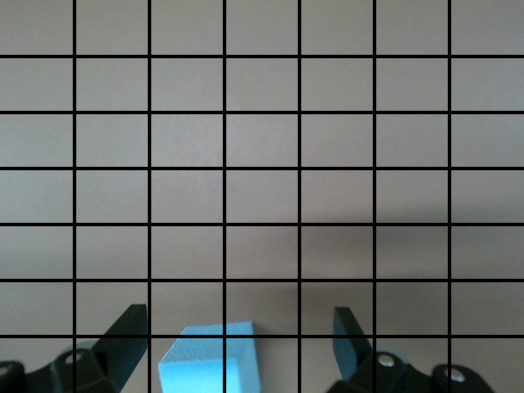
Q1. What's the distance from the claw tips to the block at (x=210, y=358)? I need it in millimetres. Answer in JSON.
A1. {"answer_mm": 81}

